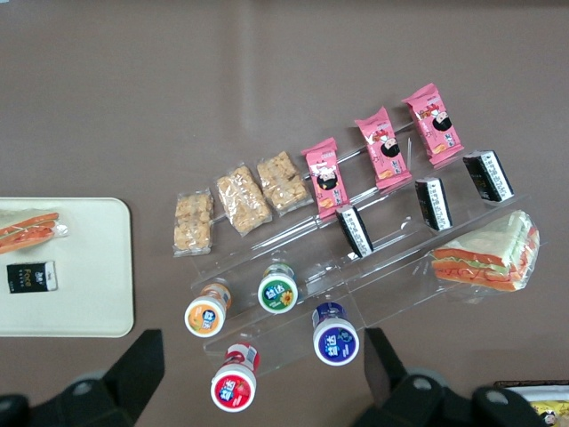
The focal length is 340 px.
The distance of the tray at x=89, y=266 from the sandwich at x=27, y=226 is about 123 mm.
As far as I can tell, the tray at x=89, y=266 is 648 mm from the camera.
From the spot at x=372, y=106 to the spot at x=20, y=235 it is 657 mm.
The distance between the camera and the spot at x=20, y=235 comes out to 582 mm.
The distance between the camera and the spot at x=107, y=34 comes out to 616 mm.
